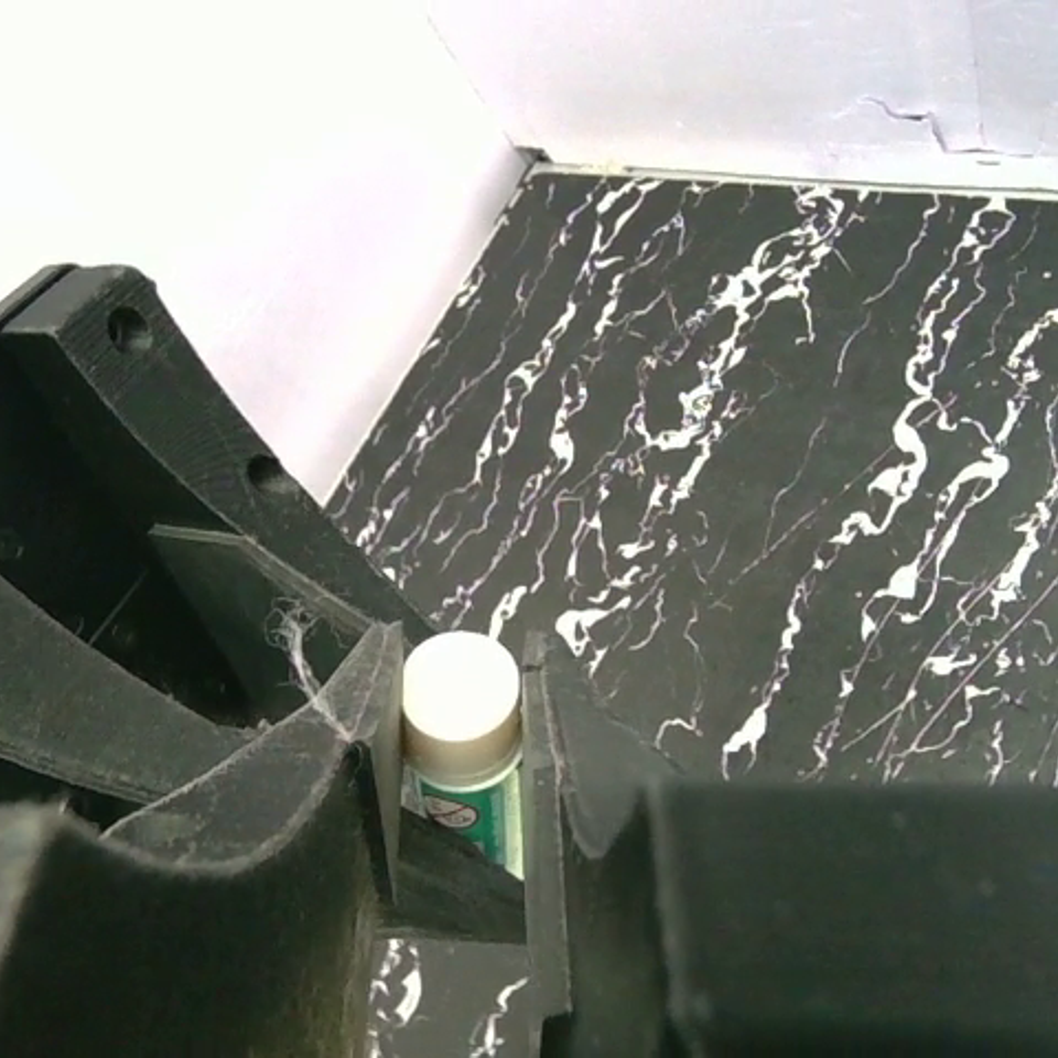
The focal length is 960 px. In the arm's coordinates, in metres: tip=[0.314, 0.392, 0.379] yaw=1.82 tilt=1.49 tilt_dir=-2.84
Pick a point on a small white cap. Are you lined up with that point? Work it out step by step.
Small white cap: pixel (459, 666)
Where the gripper would land if lowered vertically: (910, 984)
Error right in the picture ≈ 0.003 m
Error up in the picture ≈ -0.007 m (measured parallel to the ground, though from here the point appears above the landing spot)
Picture right, in the arm's axes = (cos(yaw), sin(yaw)) = (cos(1.82), sin(1.82)) = (-0.247, 0.969)
Picture up, in the arm's axes = (-sin(yaw), cos(yaw)) = (-0.969, -0.247)
Move = error right × picture right + error up × picture up = 0.003 × (-0.247, 0.969) + (-0.007) × (-0.969, -0.247) = (0.006, 0.005) m
New position = tip + move = (0.314, 0.392) + (0.006, 0.005) = (0.320, 0.397) m
Distance to move = √(0.006² + 0.005²) = 0.008 m
Lined up (within 0.02 m)? 0.008 < 0.02, so yes
